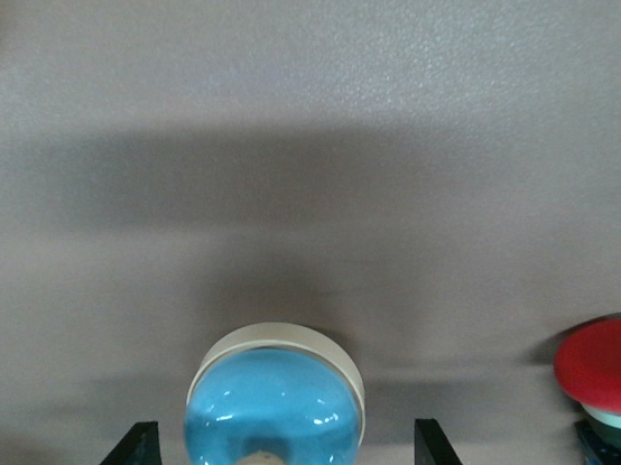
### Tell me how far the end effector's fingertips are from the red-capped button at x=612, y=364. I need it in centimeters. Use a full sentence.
Measured from the fingertips, the red-capped button at x=612, y=364 is 11.1 centimeters away.

